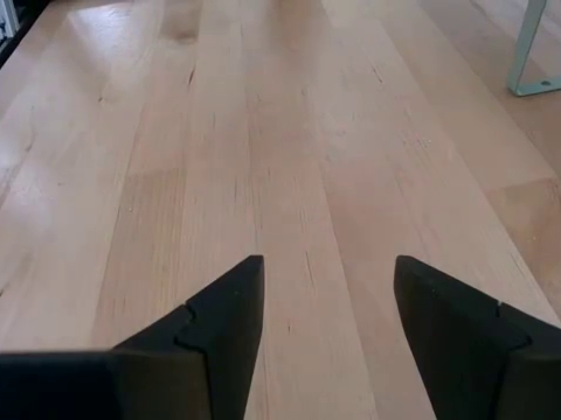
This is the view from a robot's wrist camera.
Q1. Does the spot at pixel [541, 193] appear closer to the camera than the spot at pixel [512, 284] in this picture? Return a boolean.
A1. false

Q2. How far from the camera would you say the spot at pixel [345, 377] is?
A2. 17.3 centimeters

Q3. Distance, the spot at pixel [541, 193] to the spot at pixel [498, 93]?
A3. 10.0 centimeters

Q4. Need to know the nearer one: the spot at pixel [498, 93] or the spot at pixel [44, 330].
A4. the spot at pixel [44, 330]

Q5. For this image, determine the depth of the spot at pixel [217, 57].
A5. 37.9 centimeters

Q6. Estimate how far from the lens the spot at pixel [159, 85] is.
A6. 36.4 centimeters

